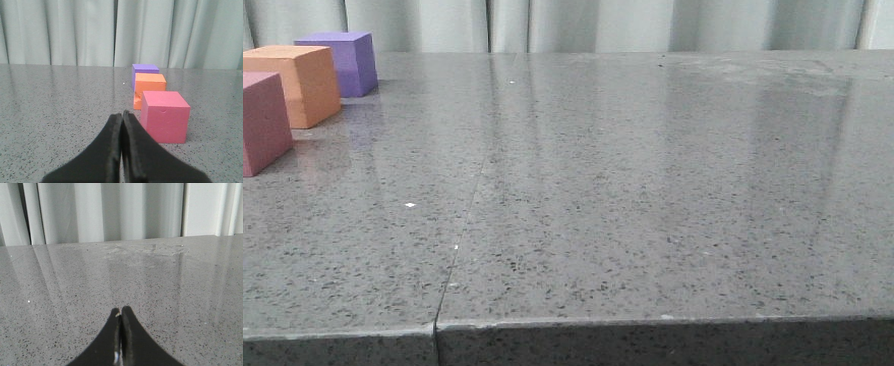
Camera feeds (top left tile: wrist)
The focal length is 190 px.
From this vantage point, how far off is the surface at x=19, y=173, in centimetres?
21.4 centimetres

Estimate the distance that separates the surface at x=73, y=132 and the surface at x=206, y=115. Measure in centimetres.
24.8 centimetres

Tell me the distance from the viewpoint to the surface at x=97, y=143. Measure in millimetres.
81 millimetres

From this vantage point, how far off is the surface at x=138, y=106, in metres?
0.370 metres

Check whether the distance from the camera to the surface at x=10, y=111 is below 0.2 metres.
No

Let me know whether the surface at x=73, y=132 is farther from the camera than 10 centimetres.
Yes

